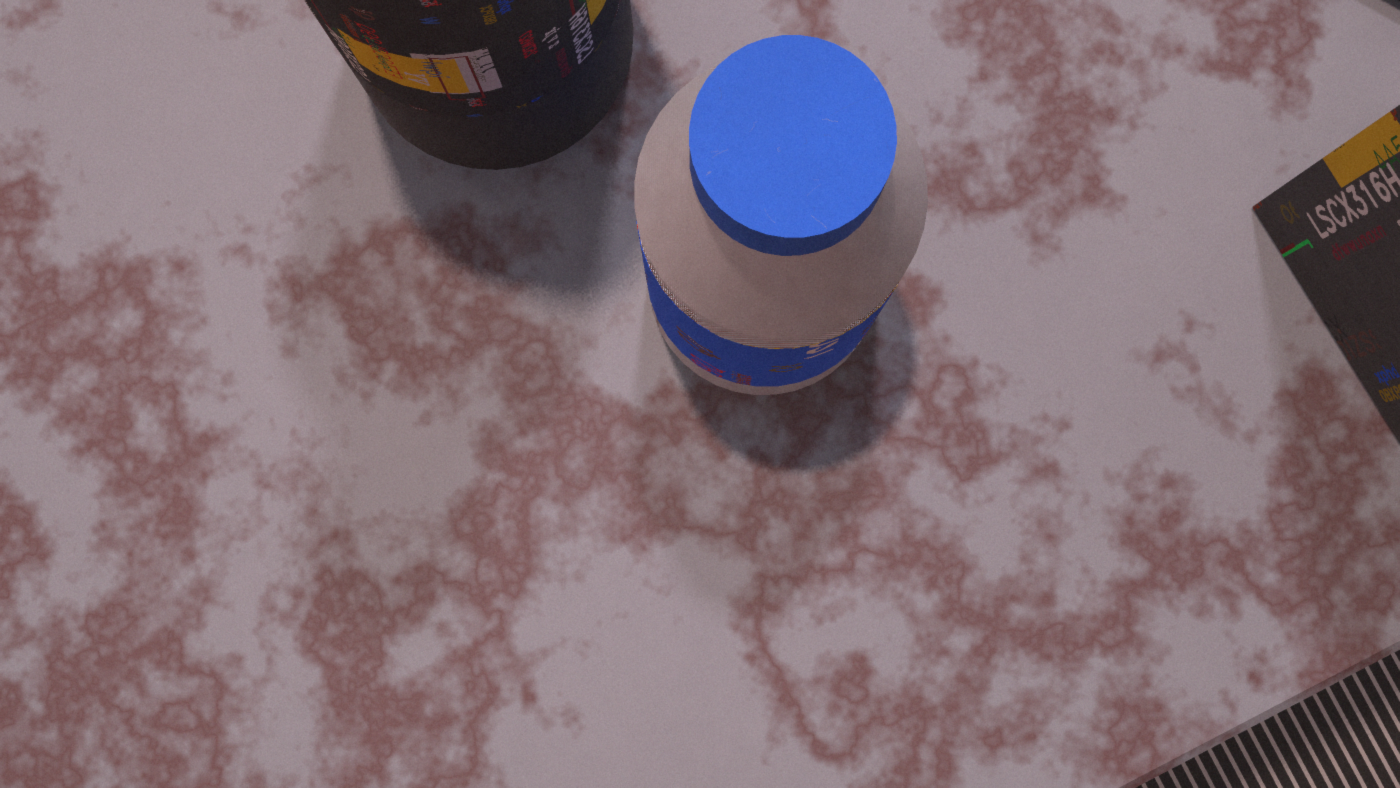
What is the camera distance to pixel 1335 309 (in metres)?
0.340

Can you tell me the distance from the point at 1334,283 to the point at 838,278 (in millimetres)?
131

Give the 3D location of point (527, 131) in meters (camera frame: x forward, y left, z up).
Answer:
(0.329, 0.034, 0.052)

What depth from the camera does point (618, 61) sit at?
1.110 feet

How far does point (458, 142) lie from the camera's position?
33.2cm

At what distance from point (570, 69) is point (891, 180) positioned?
8.0 cm

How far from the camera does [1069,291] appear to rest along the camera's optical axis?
1.146ft

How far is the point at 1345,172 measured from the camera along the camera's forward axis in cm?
30.6

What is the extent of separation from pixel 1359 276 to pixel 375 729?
21.7 centimetres

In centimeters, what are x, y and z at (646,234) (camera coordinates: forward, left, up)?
(26.9, 0.9, 2.6)

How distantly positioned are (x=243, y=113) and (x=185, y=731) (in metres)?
0.131

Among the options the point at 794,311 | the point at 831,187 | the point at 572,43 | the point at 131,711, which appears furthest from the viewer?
the point at 131,711

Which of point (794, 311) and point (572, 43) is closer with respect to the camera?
point (794, 311)

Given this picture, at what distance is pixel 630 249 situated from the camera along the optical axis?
35.0cm

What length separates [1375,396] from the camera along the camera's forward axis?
344 millimetres

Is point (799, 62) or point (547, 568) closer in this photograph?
point (799, 62)

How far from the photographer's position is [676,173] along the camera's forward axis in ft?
0.844
